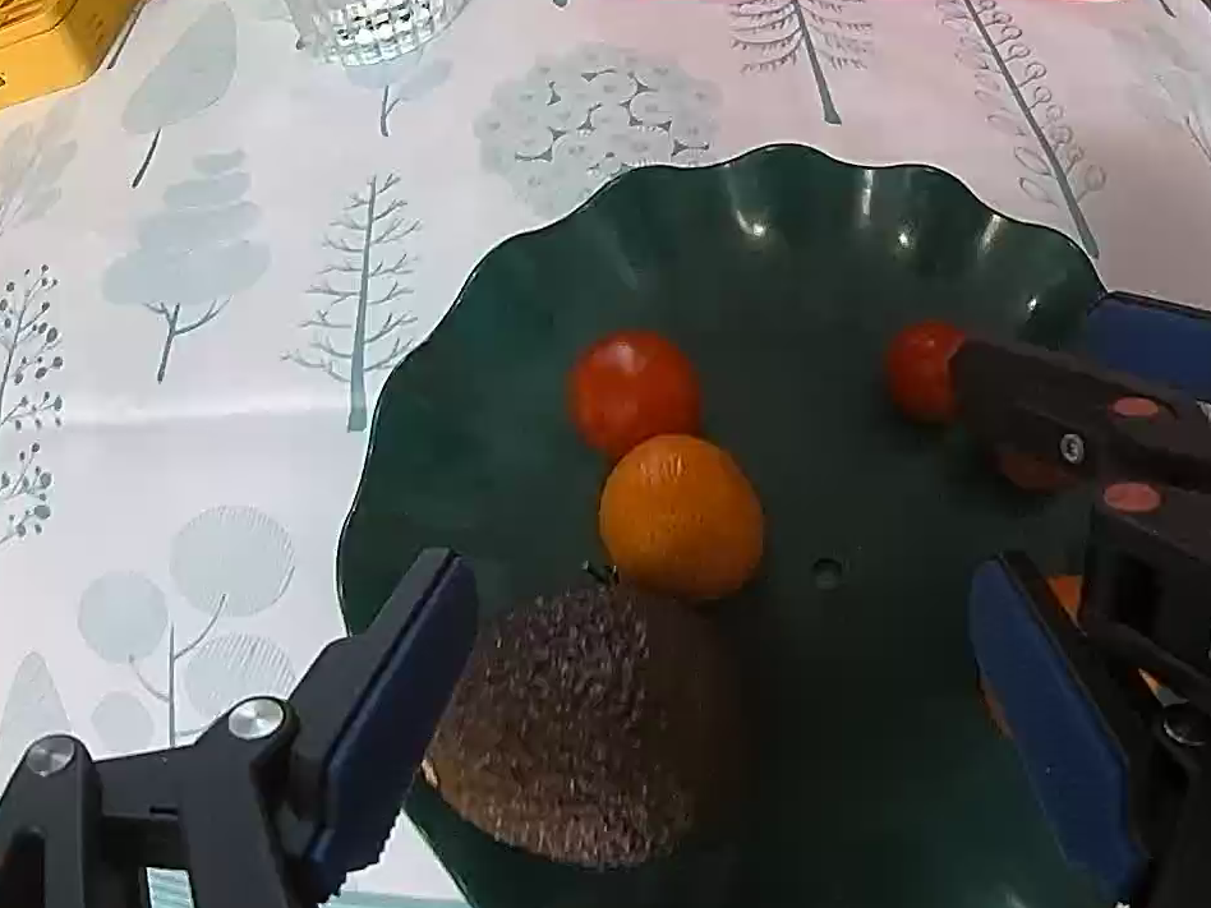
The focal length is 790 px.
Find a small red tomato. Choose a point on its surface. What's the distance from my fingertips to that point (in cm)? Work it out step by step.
Where the fingertips would meet: pixel (712, 563), depth ~ 13.1 cm
Small red tomato: pixel (630, 388), depth ~ 19.0 cm
Forward = object depth - fingertip depth = 19.0 - 13.1 = 5.9 cm
Right of the fingertips ~ -2.0 cm
Down from the fingertips ~ -2.7 cm
Distance = sqrt(forward**2 + right**2 + down**2) = sqrt(5.9**2 + (-2.0)**2 + (-2.7)**2) = 6.8 cm
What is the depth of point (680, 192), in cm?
22.5
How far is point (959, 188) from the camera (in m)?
0.231
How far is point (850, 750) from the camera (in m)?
0.176
